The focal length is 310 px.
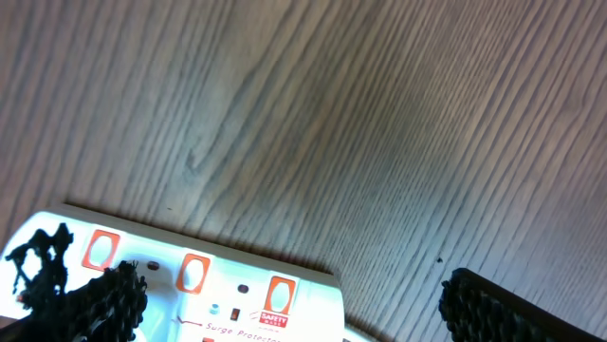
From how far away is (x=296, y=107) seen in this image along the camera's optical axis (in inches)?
7.75

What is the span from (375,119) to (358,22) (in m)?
0.061

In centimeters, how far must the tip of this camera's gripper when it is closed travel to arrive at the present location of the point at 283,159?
11.4

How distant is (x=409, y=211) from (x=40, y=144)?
241mm

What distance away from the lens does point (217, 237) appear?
205 mm

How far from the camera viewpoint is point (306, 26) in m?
0.190

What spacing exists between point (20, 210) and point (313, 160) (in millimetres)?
189

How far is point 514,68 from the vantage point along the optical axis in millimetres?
204

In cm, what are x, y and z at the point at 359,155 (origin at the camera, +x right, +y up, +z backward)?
(3.9, 0.9, -20.4)

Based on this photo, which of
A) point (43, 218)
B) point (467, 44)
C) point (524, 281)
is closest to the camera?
point (43, 218)

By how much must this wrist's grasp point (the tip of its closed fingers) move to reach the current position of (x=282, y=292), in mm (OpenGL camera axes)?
(-11, -41, -95)

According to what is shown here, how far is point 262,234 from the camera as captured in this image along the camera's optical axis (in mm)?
207

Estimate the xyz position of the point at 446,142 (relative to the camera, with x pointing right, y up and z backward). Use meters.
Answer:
(0.098, 0.018, -0.207)

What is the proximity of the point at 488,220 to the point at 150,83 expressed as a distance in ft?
0.806

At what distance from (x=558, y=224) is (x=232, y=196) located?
0.769ft

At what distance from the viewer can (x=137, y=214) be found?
19.9 cm

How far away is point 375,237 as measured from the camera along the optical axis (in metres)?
0.213

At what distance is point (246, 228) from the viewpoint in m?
0.205

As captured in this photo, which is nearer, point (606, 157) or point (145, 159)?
point (145, 159)

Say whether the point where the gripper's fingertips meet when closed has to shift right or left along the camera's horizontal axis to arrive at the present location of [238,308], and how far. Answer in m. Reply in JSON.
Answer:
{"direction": "left", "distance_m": 0.037}

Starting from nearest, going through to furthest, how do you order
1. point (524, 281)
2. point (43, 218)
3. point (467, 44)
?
point (43, 218), point (467, 44), point (524, 281)

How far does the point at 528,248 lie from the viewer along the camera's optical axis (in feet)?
0.734

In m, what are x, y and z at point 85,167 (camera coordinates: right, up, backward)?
(-0.136, 0.001, -0.192)

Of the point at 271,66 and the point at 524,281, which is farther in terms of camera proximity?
the point at 524,281

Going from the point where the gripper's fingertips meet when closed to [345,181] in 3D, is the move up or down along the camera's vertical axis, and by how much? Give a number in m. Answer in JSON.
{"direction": "up", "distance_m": 0.026}

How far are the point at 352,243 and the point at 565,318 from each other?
181mm
